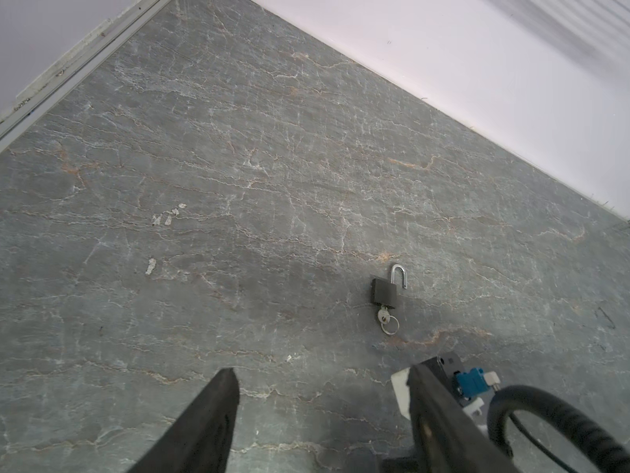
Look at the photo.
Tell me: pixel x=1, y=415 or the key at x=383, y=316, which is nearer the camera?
Pixel x=1, y=415
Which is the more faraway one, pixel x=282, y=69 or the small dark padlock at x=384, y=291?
Pixel x=282, y=69
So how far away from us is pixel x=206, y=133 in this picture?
34.1 centimeters
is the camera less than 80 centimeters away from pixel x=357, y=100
Yes
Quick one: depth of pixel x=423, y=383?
8.4 centimeters
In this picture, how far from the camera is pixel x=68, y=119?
29.0 centimeters
